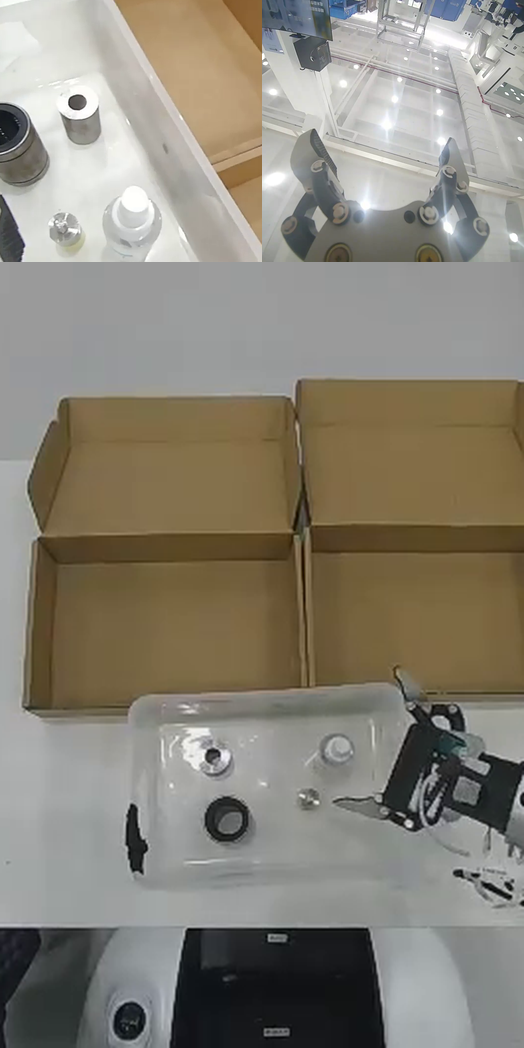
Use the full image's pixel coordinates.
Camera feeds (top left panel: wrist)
Before the grasp: does the sleeve at (79, 117) fit within a 73 millimeters grip aperture?
yes
distance the sleeve at (79, 117) and the bin at (166, 134)
(in millimeters)
83
Please tell me how long the sleeve at (79, 117) is. (in millimeters)
57
